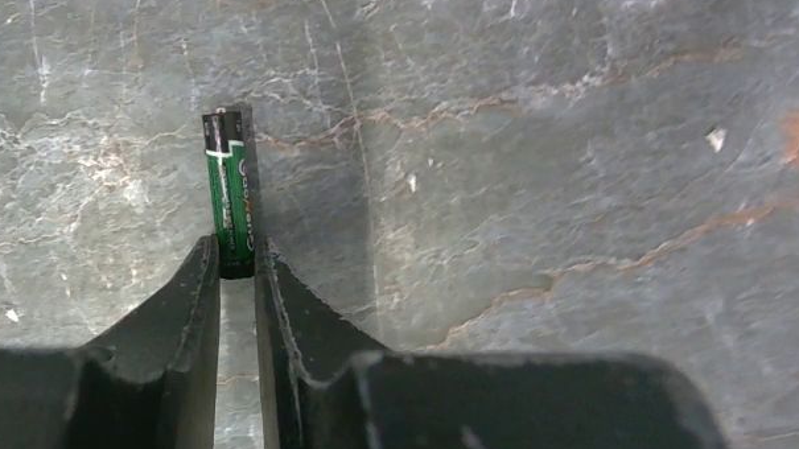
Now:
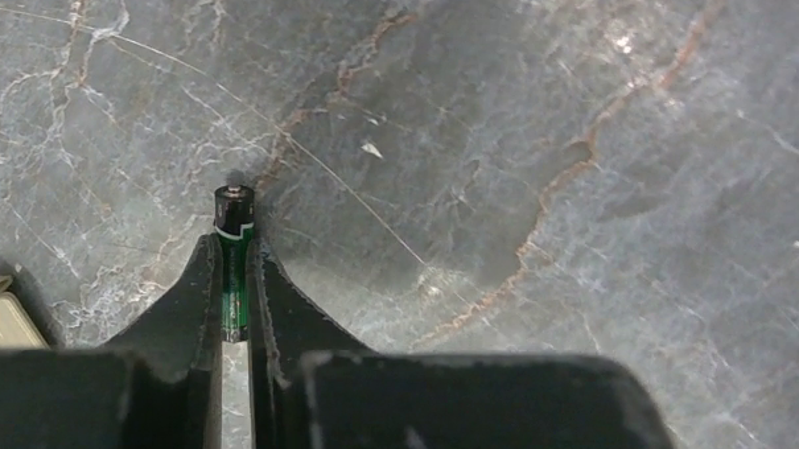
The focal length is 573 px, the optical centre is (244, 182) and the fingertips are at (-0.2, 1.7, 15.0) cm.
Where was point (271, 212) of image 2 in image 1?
[290, 173]
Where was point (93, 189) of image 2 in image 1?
[139, 38]
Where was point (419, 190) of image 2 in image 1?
[419, 236]
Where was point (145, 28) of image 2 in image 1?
out of view
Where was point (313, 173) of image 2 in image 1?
[352, 167]
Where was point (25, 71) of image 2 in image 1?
out of view
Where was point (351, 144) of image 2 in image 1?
[400, 166]
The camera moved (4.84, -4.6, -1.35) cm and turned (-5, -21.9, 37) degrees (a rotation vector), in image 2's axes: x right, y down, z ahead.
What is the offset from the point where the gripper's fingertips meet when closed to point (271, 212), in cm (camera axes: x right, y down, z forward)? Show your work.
Match in image 1: (290, 173)
Lens distortion: small
Without the rotation = (290, 173) rotated by (5, 21.9, -37) degrees = (480, 19)
Parallax in x = 480 - 271 = 209 px
Pixels from centre = 480 - 244 = 236 px
Depth = (focal length · move right - pixels from centre · move ahead) / parallax = (573 · 4.84 - 236 · (-1.35)) / 209 = (2773.32 - (-318.6)) / 209 = 3091.92 / 209 = 14.8 cm
Right of the camera = (x - centre x) · depth / focal length = (271 - 244) · 14.8 / 573 = 0.7 cm
Down from the camera = (y - centre y) · depth / focal length = (212 - 182) · 14.8 / 573 = 0.8 cm
Offset = (right, down, depth) - fingertips = (0.7, 0.8, 14.8) - (-0.2, 1.7, 15.0) = (0.9, -0.9, -0.2) cm
Would the fingertips close on that exact spot? maybe
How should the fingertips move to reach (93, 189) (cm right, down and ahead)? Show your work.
Match in image 1: (139, 38)
Lens distortion: small
Without the rotation = (139, 38) rotated by (5, 21.9, -37) degrees = (264, 15)
Parallax in y = 15 - 189 = -174 px
Pixels from centre = 15 - 182 = -167 px
Depth = (focal length · move down - pixels from centre · move ahead) / parallax = (573 · (-4.6) - (-167) · (-1.35)) / (-174) = (-2635.8 - 225.45) / (-174) = -2861.25 / (-174) = 16.4 cm
Right of the camera = (x - centre x) · depth / focal length = (93 - 244) · 16.4 / 573 = -4.3 cm
Down from the camera = (y - centre y) · depth / focal length = (189 - 182) · 16.4 / 573 = 0.2 cm
Offset = (right, down, depth) - fingertips = (-4.3, 0.2, 16.4) - (-0.2, 1.7, 15.0) = (-4.1, -1.5, 1.4) cm
Would the fingertips close on that exact spot? no
